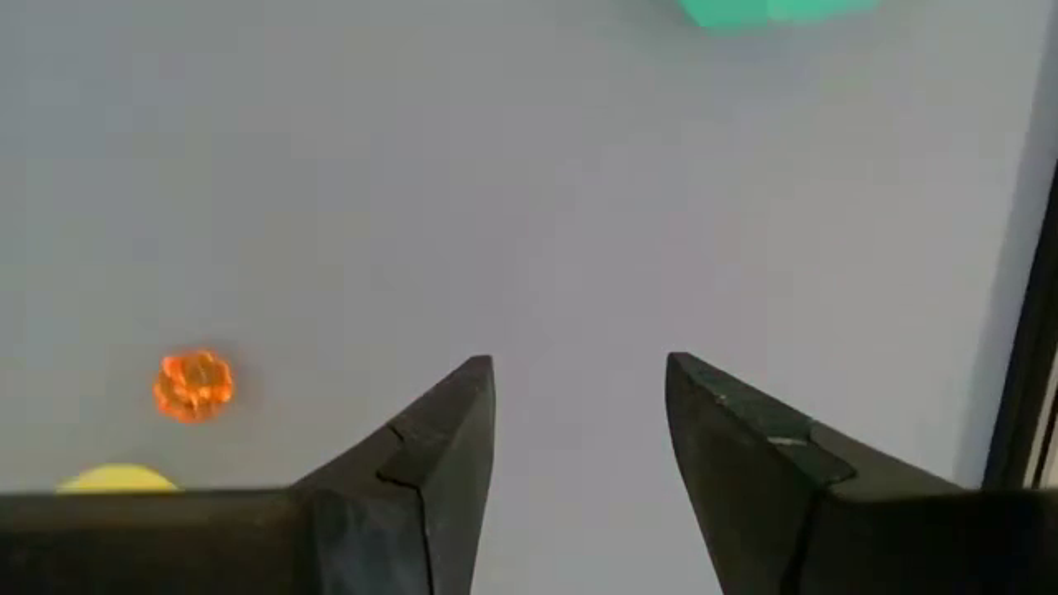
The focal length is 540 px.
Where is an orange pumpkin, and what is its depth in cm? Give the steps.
Location: (195, 384)
Edges: (194, 351), (194, 422)
Size in pixels = 422 - 351 = 71 px
Real size ~ 2.4 cm
Depth = focal length * real size / size in pixels = 540 * 2.4 / 71 = 18.3 cm
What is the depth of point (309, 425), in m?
0.197
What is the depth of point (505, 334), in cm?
21.0
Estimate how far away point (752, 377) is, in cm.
24.5
